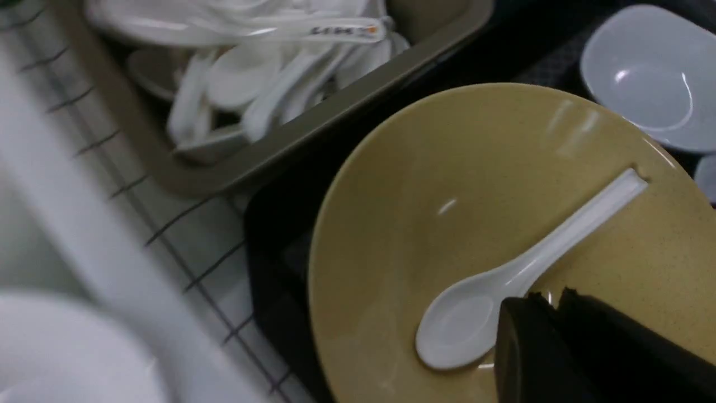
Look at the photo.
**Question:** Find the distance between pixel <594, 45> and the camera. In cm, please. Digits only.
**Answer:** 41

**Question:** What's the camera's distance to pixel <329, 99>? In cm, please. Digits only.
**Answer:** 28

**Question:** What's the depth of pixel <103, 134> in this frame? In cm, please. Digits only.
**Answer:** 35

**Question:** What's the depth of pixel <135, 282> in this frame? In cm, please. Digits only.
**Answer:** 31

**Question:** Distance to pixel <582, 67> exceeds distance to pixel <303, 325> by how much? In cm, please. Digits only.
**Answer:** 9

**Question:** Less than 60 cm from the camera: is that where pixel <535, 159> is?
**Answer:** yep

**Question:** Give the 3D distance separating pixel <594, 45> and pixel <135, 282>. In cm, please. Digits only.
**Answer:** 39

